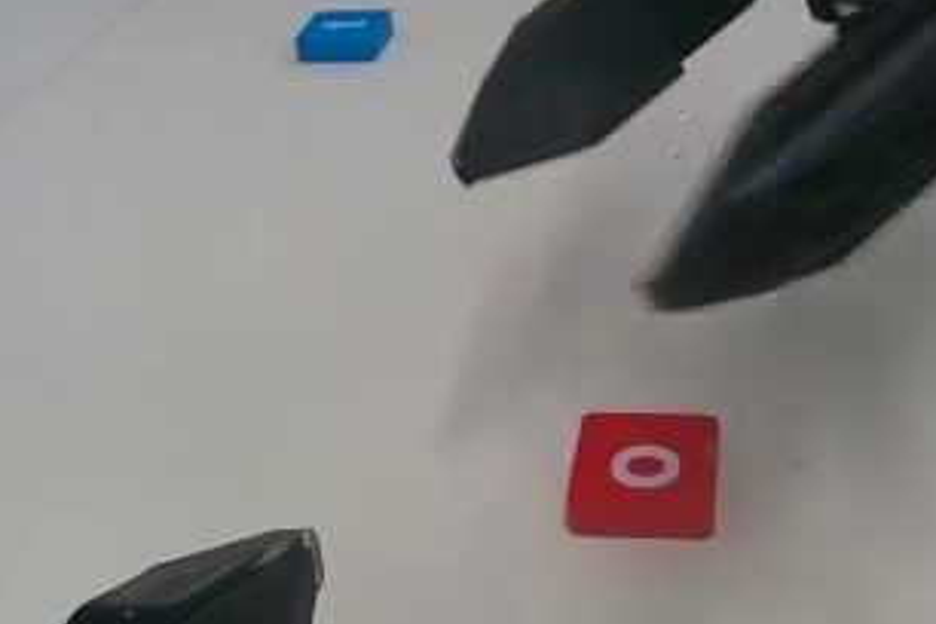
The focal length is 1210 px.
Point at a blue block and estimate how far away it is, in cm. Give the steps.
Pixel: (341, 32)
Edge pixels: (298, 35), (393, 35)
Size in the image = 393 − 298 = 95 px
True size ≈ 3.9 cm
Depth = focal length × true size / size in the image = 1210 × 3.9 / 95 = 49.7 cm
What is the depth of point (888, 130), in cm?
17.7
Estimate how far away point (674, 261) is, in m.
0.176
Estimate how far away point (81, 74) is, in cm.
50.3
